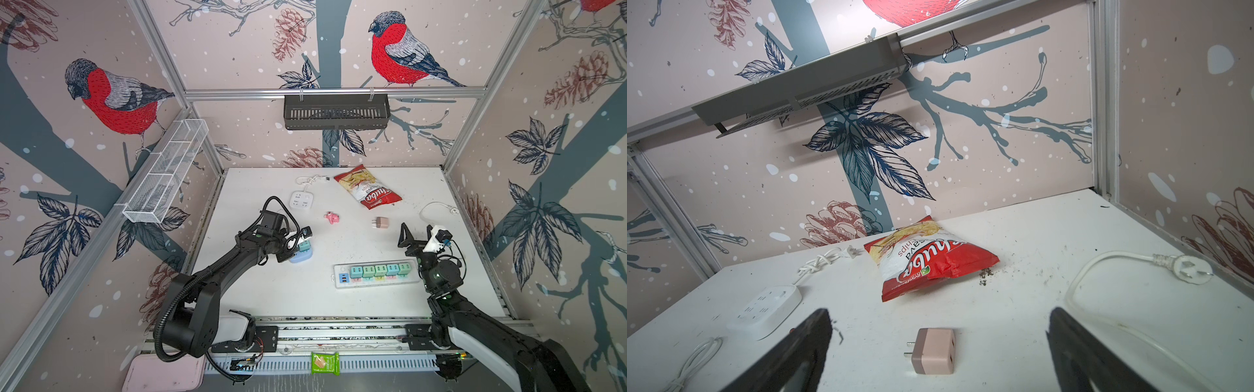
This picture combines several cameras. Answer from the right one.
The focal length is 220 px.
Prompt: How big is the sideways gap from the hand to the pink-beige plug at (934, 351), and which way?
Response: Left 0.4 centimeters.

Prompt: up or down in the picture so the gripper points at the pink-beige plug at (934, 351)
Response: Down.

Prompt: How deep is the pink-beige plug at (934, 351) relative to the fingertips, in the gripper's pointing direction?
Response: ~8.9 centimeters.

